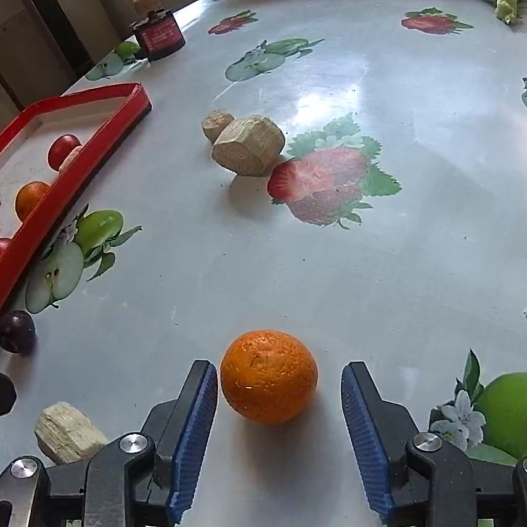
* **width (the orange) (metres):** 0.034
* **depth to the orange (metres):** 0.120
